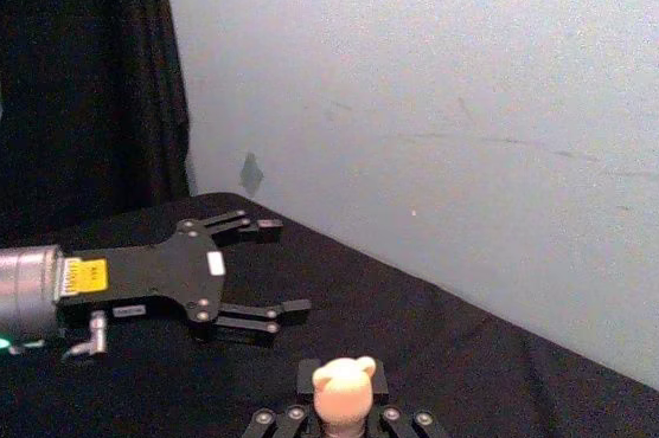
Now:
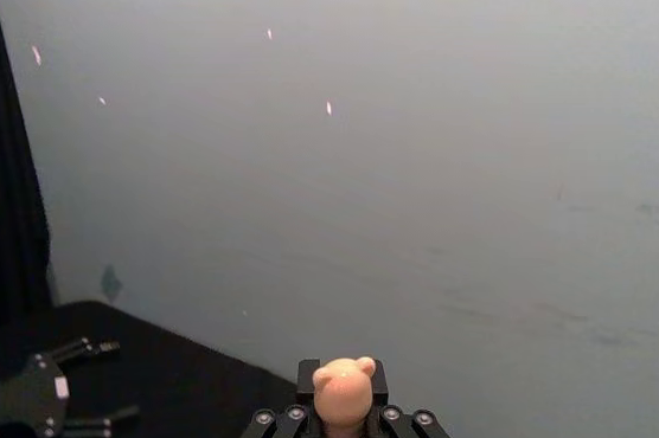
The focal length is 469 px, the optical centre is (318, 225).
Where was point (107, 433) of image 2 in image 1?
[271, 328]
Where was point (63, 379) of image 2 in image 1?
[217, 254]
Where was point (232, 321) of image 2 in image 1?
[395, 221]
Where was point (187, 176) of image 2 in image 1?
[355, 36]
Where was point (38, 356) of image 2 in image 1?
[188, 224]
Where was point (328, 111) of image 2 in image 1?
out of view
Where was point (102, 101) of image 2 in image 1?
out of view
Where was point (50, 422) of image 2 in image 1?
[203, 303]
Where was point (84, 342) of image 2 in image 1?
[240, 215]
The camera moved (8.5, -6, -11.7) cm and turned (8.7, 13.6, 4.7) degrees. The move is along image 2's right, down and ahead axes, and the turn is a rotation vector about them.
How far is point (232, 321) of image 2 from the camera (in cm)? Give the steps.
In image 1: (395, 221)
Lens distortion: small
Without the rotation = (395, 221) rotated by (-8.7, -13.6, -4.7) degrees = (285, 291)
Disparity in x = 285 − 232 = 53 px
Pixels from centre = 285 − 318 = -33 px
Depth = (focal length × move right − pixels from centre × move ahead) ÷ disparity = (469 × 8.5 − (-33) × (-11.7)) ÷ 53 = (3986.5 − 386.1) ÷ 53 = 3600.4 ÷ 53 = 67.9 cm
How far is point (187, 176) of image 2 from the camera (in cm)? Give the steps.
In image 1: (355, 36)
Lens distortion: small
Without the rotation = (355, 36) rotated by (-8.7, -13.6, -4.7) degrees = (231, 115)
Disparity in y = 115 − 176 = -61 px
Pixels from centre = 115 − 225 = -110 px
Depth = (focal length × move down − pixels from centre × move ahead) ÷ disparity = (469 × (-6) − (-110) × (-11.7)) ÷ (-61) = (-2814 − 1287) ÷ (-61) = -4101 ÷ (-61) = 67.2 cm
